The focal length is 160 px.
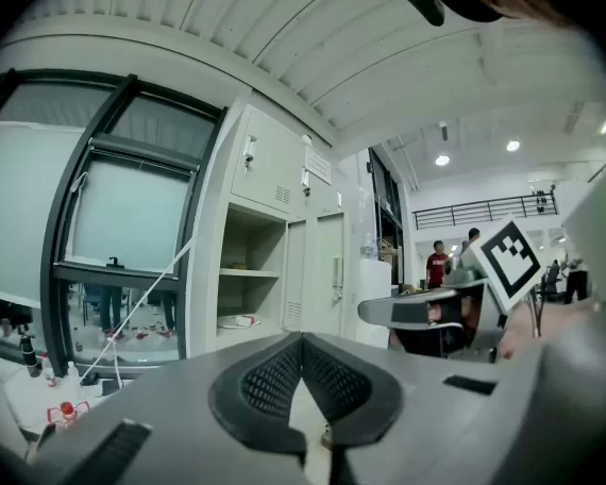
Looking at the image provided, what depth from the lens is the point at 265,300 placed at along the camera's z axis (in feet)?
2.31

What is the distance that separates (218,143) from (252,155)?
37.02 inches

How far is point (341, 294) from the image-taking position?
1.488ft

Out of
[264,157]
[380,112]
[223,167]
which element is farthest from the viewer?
[380,112]

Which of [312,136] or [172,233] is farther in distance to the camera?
[312,136]

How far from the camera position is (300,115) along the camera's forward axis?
151.5 centimetres

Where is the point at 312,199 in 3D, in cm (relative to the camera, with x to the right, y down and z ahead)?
(4.4, -21.0, 76.9)

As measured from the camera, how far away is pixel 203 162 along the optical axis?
1067mm

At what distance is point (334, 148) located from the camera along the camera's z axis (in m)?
1.92

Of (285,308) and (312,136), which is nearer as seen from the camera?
(285,308)

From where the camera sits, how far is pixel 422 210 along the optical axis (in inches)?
189.34

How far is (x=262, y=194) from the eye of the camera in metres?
0.58

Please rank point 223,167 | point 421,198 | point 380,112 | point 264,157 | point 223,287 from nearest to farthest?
point 223,167 → point 264,157 → point 223,287 → point 380,112 → point 421,198

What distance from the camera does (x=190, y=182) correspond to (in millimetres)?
1017

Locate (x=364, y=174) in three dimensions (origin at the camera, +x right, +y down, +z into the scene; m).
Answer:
(1.089, -1.217, 2.684)

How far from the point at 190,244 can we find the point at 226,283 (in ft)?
0.95

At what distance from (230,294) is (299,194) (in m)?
0.65

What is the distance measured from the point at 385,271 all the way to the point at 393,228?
140.49 inches

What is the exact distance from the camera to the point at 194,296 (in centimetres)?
56.6

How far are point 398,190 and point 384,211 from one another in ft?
7.72

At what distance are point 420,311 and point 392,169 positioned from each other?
573.4 cm

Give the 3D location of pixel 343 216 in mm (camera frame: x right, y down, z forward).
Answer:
(130, -84, 503)

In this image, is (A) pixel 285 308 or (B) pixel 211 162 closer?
(A) pixel 285 308
